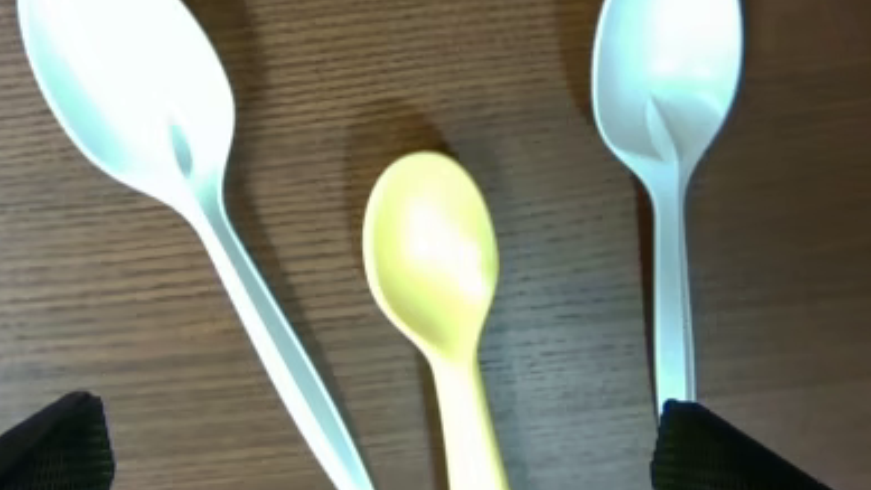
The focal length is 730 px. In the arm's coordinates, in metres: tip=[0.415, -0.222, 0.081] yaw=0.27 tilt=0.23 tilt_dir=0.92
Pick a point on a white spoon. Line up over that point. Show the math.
White spoon: pixel (130, 79)
Going straight down, the gripper lands at: (314, 204)
Gap right in the image ≈ -0.039 m
Gap up in the image ≈ 0.034 m
Image right, in the arm's axes = (cos(yaw), sin(yaw)) = (cos(0.27), sin(0.27)) = (0.964, 0.267)
Image up, in the arm's axes = (-sin(yaw), cos(yaw)) = (-0.267, 0.964)
Move = gap right × image right + gap up × image up = -0.039 × (0.964, 0.267) + 0.034 × (-0.267, 0.964) = (-0.047, 0.022) m
New position = tip + move = (0.415, -0.222) + (-0.047, 0.022) = (0.368, -0.200) m
Distance to move = √((-0.047)² + 0.022²) = 0.052 m
Already lined up (within 0.02 m)? 0.052 ≥ 0.02, so no
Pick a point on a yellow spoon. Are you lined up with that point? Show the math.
Yellow spoon: pixel (428, 240)
Going straight down, the gripper lands at: (314, 204)
Gap right in the image ≈ 0.027 m
Gap up in the image ≈ -0.007 m
Image right, in the arm's axes = (cos(yaw), sin(yaw)) = (cos(0.27), sin(0.27)) = (0.964, 0.267)
Image up, in the arm's axes = (-sin(yaw), cos(yaw)) = (-0.267, 0.964)
Move = gap right × image right + gap up × image up = 0.027 × (0.964, 0.267) + (-0.007) × (-0.267, 0.964) = (0.028, 0.000) m
New position = tip + move = (0.415, -0.222) + (0.028, 0.000) = (0.443, -0.222) m
Distance to move = √(0.028² + 0.000²) = 0.028 m
Lined up (within 0.02 m)? 0.028 ≥ 0.02, so no
